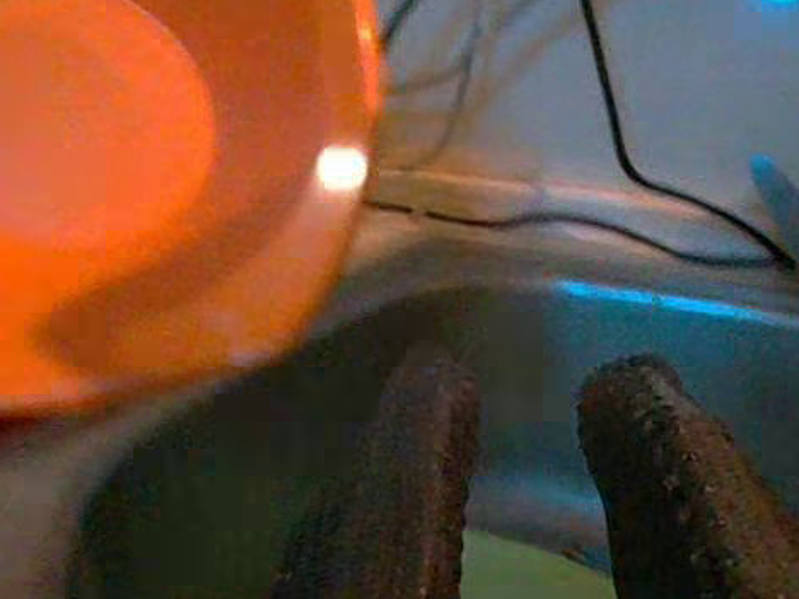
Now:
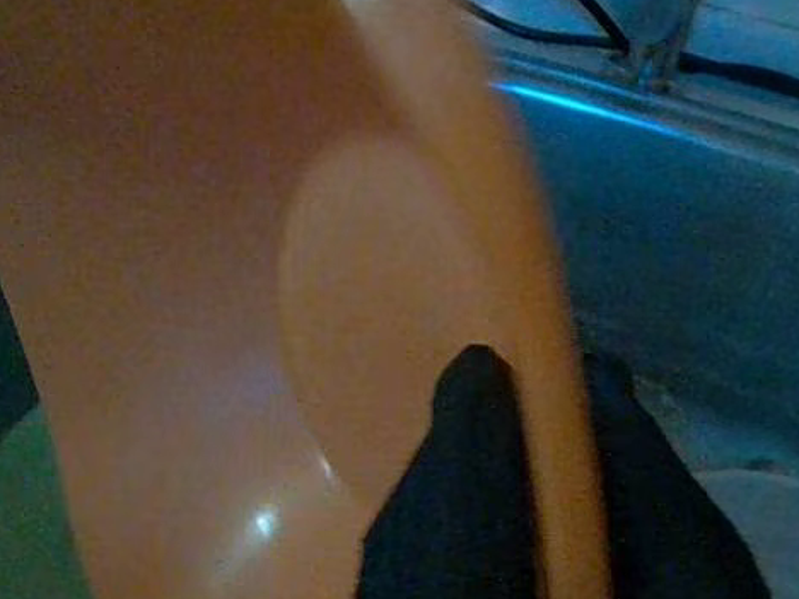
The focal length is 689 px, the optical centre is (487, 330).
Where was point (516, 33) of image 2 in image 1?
[692, 261]
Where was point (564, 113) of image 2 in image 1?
[749, 323]
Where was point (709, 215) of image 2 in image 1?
out of view
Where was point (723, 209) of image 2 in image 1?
out of view
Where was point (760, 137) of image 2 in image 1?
out of view
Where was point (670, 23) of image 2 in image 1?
out of view
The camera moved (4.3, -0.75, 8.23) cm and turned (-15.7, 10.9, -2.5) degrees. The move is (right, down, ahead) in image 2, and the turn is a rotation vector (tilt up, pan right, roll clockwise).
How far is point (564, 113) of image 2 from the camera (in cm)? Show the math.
Same point in image 1: (749, 323)
Lens distortion: small
With the camera's turn undone = (749, 323) rotated by (15.7, -10.9, 2.5) degrees = (618, 143)
Parallax in x = 618 − 564 = 54 px
Pixels from centre = 618 − 487 = 131 px
Depth = (focal length × move right − pixels from centre × move ahead) ÷ parallax = (689 × 4.3 − 131 × 8.23) ÷ 54 = (2962.7 − 1078.13) ÷ 54 = 1884.57 ÷ 54 = 34.9 cm
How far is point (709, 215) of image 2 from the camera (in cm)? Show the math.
Same point in image 1: out of view, so can't triangulate
Estimated depth ≈ 33.9 cm
